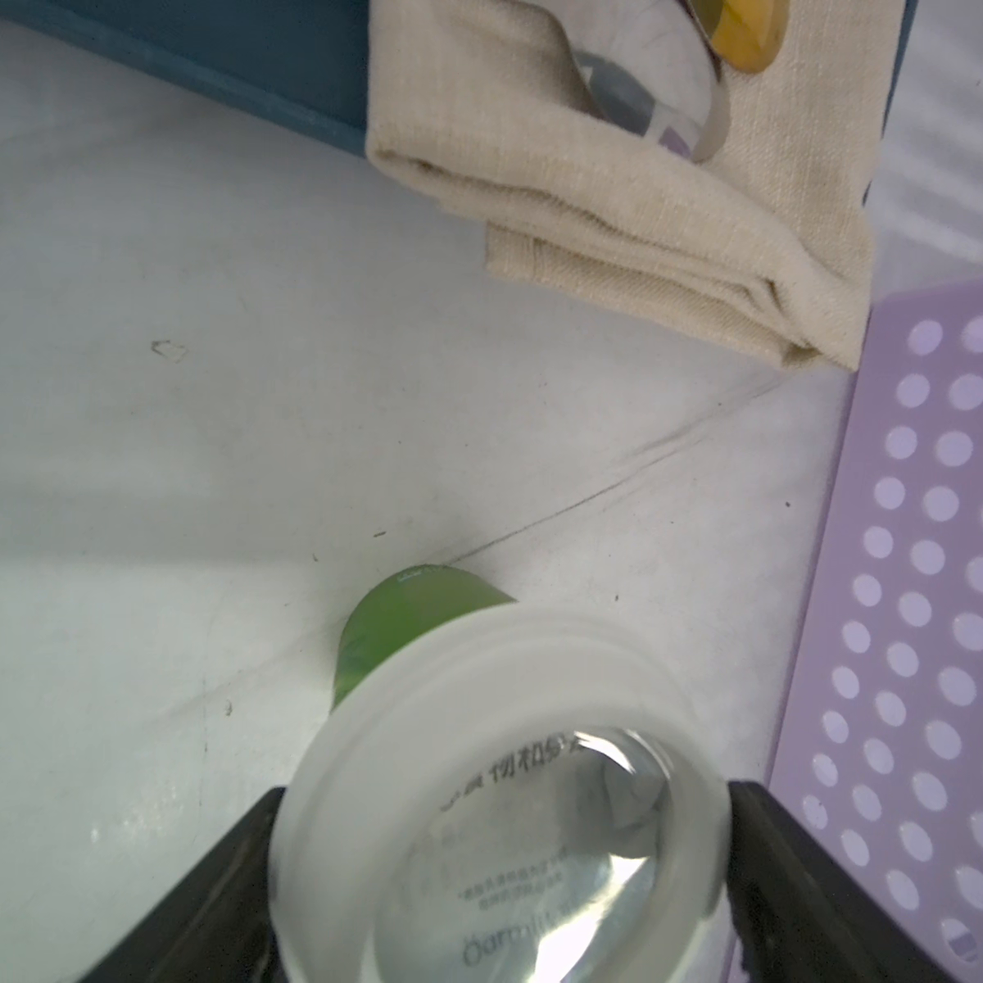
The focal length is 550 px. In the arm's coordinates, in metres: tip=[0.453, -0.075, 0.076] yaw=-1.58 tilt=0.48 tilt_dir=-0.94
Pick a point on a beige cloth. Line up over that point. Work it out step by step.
Beige cloth: pixel (726, 247)
Going straight down, the gripper lands at: (414, 659)
Error right in the picture ≈ 0.060 m
Error up in the picture ≈ 0.093 m
Picture right, in the arm's axes = (cos(yaw), sin(yaw)) = (cos(-1.58), sin(-1.58)) = (-0.009, -1.000)
Picture up, in the arm's axes = (-sin(yaw), cos(yaw)) = (1.000, -0.009)
Move = error right * picture right + error up * picture up = 0.060 * (-0.009, -1.000) + 0.093 * (1.000, -0.009) = (0.092, -0.061) m
New position = tip + move = (0.453, -0.075) + (0.092, -0.061) = (0.545, -0.136) m
Distance to move = sqrt(0.092^2 + (-0.061)^2) = 0.110 m
Lined up already (within 0.02 m)? 0.110 >= 0.02, so no
